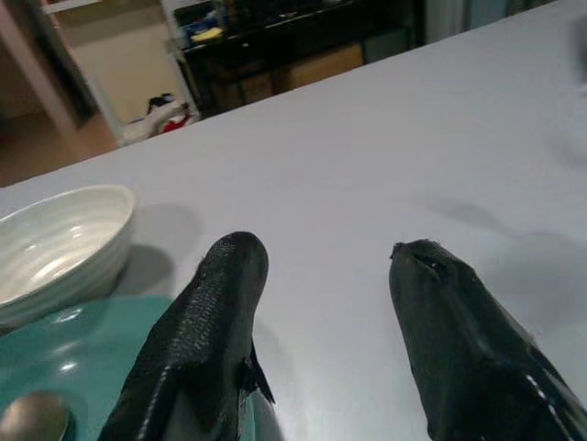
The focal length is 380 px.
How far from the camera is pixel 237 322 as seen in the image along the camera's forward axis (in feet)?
0.224

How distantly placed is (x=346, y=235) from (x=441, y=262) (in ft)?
0.781

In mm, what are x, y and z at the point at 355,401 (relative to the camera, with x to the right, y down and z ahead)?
(33, 98, 201)

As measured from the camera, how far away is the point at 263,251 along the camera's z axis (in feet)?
0.333

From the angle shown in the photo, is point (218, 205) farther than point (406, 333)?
Yes

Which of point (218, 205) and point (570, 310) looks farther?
point (218, 205)

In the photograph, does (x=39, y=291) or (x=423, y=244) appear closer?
(x=423, y=244)

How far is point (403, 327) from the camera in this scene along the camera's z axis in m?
0.097

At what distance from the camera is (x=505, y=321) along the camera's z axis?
0.213ft

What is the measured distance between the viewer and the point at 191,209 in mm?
401

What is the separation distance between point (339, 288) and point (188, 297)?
0.687 feet

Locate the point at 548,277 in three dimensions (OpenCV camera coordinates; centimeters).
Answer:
(16.4, 3.6, 24.0)

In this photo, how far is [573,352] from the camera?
0.654ft

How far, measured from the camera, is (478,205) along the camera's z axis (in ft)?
1.019

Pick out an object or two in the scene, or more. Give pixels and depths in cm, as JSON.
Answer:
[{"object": "spoon", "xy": [31, 418], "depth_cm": 21.6}]

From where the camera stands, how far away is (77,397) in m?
0.227

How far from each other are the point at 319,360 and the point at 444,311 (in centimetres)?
16.9

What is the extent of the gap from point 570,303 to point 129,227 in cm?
30.8
